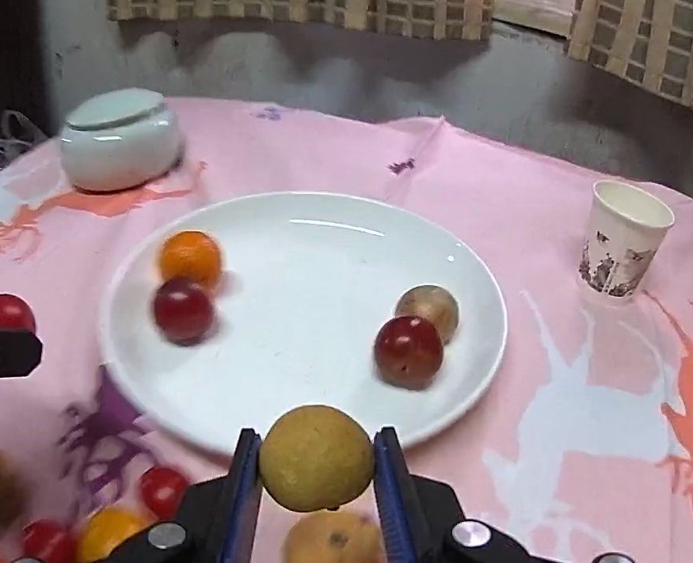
1. nearer the camera? the spot at pixel x=503, y=225 or the spot at pixel x=637, y=195
The spot at pixel x=637, y=195, by the look of it.
2. Which lies at a shorter distance from the camera: the spot at pixel x=66, y=36 or the spot at pixel x=329, y=292?
It looks like the spot at pixel x=329, y=292 is nearer.
3. In this image, which is closer: the spot at pixel x=506, y=147 or the spot at pixel x=392, y=201?
The spot at pixel x=392, y=201, by the look of it.
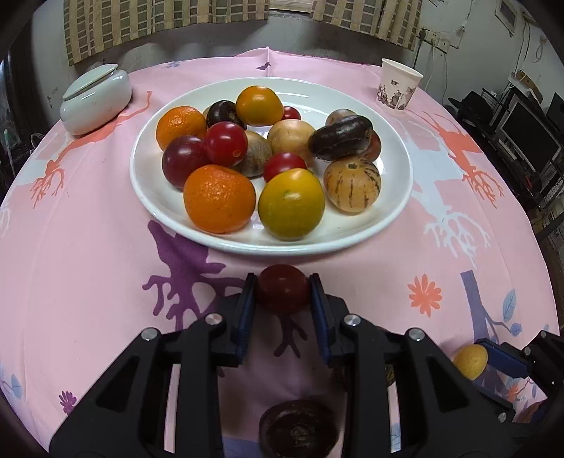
4. nearer the camera? the spot at pixel x=324, y=137 or the spot at pixel x=451, y=116
The spot at pixel x=324, y=137, by the look of it.
5. Which lies at a shorter distance from the camera: the spot at pixel x=122, y=293 or the spot at pixel x=241, y=93?
It looks like the spot at pixel x=122, y=293 is nearer.
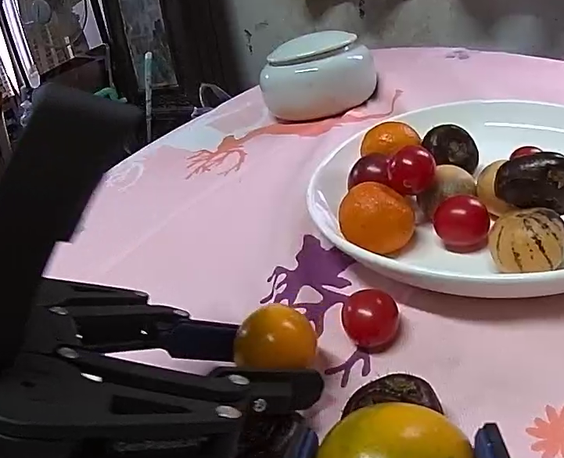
6. nearer the camera? the spot at pixel x=159, y=450 or the spot at pixel x=195, y=152
The spot at pixel x=159, y=450, by the look of it.
7. Which lies at a shorter distance from the camera: the spot at pixel x=245, y=168 or the spot at pixel x=371, y=27?
It looks like the spot at pixel x=245, y=168 is nearer.
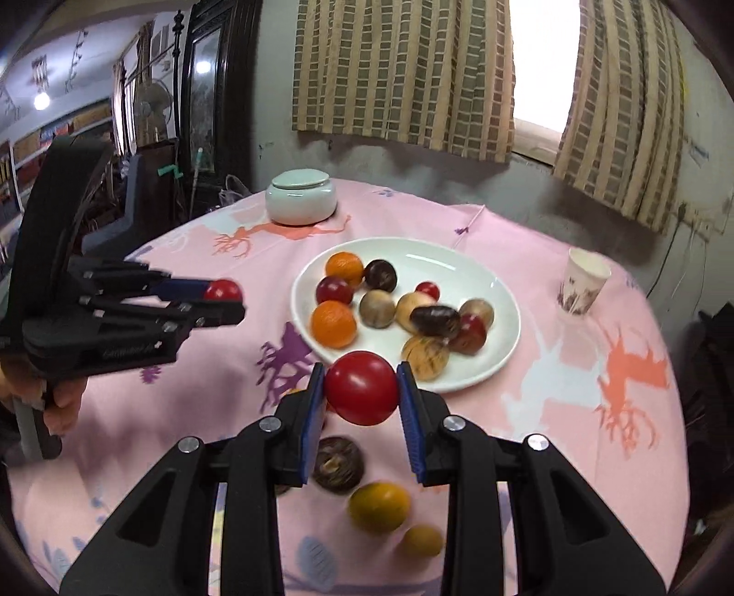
8. nearer the camera? the spot at pixel x=508, y=96 or the spot at pixel x=320, y=73
The spot at pixel x=508, y=96, by the look of it.
9. Which lies at a shorter distance from the camera: the spot at pixel x=300, y=324 or the spot at pixel x=241, y=434?
It looks like the spot at pixel x=241, y=434 is nearer.
